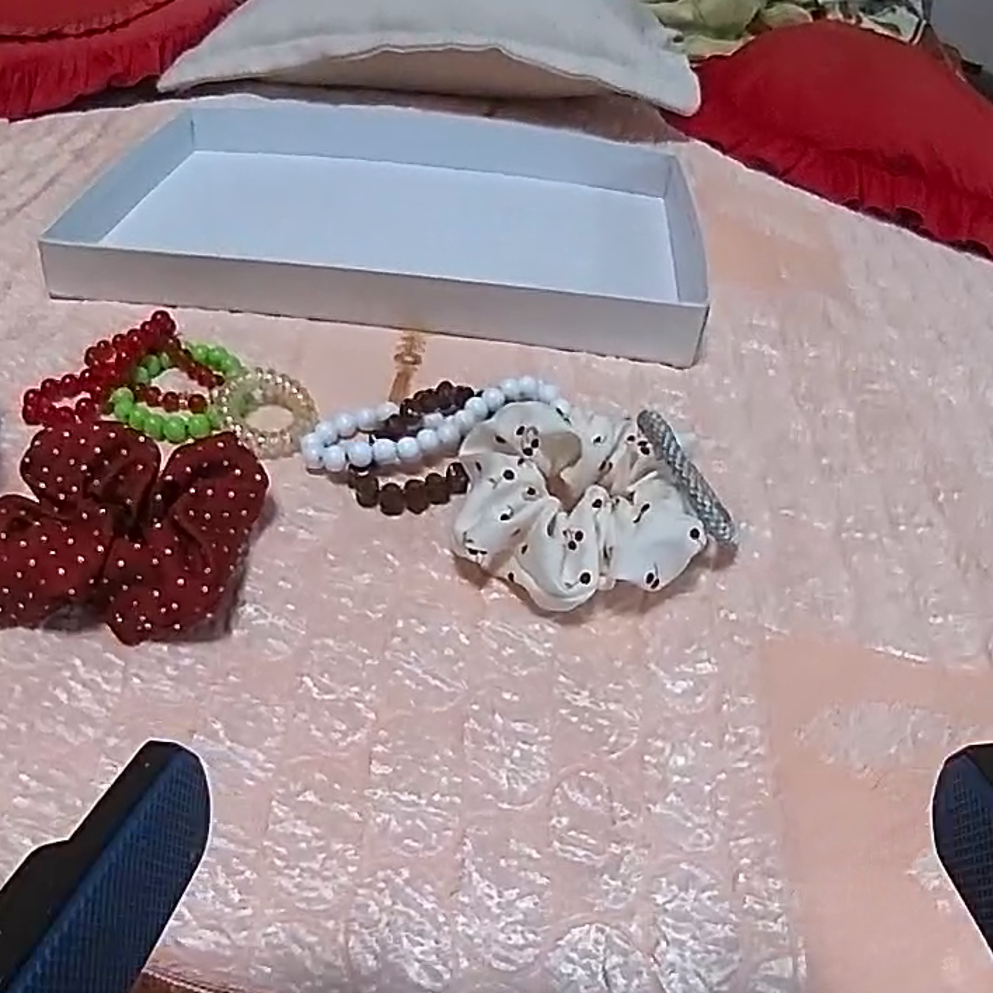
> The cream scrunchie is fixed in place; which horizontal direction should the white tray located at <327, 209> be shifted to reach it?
Right
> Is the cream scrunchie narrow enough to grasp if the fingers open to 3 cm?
No
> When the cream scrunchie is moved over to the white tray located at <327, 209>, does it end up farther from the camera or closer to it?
Farther
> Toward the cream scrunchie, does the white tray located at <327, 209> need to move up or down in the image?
Down
